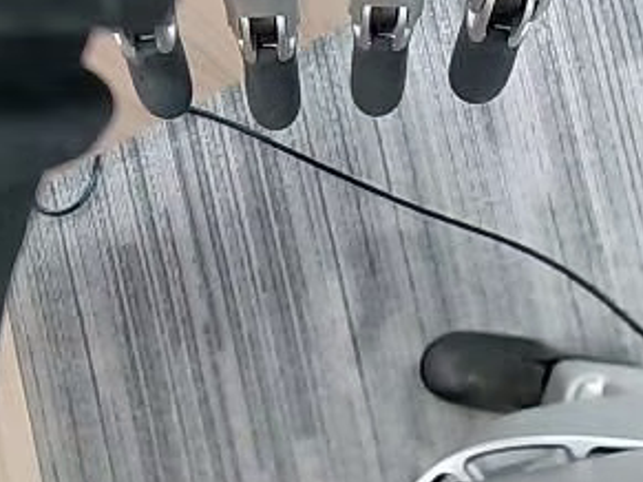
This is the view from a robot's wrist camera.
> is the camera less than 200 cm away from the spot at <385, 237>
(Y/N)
Y
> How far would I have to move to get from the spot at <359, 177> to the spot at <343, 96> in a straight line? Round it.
7 cm
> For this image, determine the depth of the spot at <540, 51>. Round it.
61 cm
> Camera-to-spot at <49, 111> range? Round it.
6 cm
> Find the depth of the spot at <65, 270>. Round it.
67 cm
